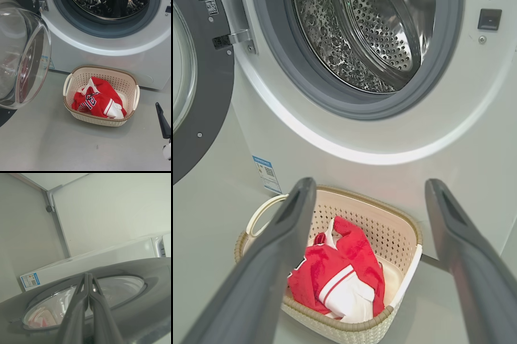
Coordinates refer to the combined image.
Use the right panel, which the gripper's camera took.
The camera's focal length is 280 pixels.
How far away from the viewer does pixel (x=401, y=43) sit? Roughly is fine.
Answer: 62 cm
How far away from the viewer does the basket at (x=360, y=334) sit? Roughly is fine.
Answer: 36 cm
How far away from the viewer does pixel (x=371, y=305) sit? Roughly is fine.
Answer: 41 cm
How far away from the viewer does pixel (x=310, y=166) sit? Roughly is fine.
Answer: 53 cm
How far away from the viewer does pixel (x=308, y=276) sit? Roughly is fine.
Answer: 40 cm
How far away from the viewer does pixel (x=318, y=135) sit? Roughly is fine.
Answer: 49 cm
Depth of pixel (x=455, y=102) from the viewer? Roughly is fine.
Answer: 33 cm
